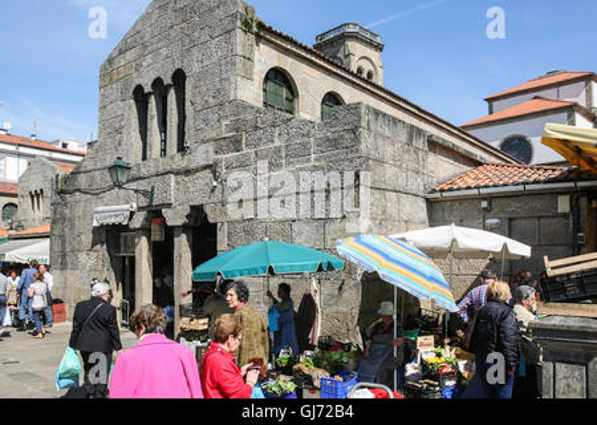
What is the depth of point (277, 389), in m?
4.61
